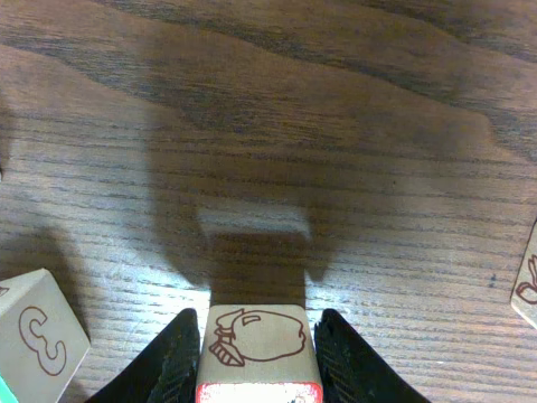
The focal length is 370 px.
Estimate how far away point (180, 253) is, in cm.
10.3
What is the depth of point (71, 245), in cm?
10.2
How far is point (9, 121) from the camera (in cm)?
9.1
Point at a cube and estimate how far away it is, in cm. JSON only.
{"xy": [257, 359], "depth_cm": 8.2}
